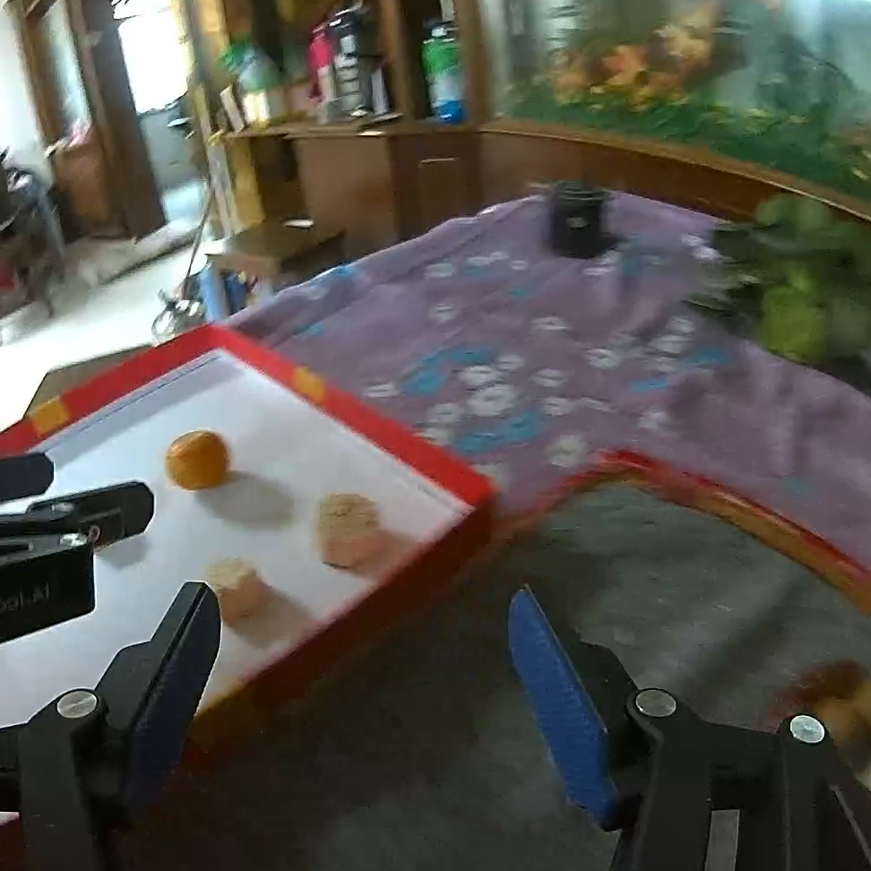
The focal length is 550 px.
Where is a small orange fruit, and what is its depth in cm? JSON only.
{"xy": [199, 461], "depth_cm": 26.0}
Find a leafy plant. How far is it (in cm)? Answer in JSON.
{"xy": [797, 279], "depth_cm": 27.4}
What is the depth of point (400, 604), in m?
0.20
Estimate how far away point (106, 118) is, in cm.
281.3
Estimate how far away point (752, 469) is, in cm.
23.6
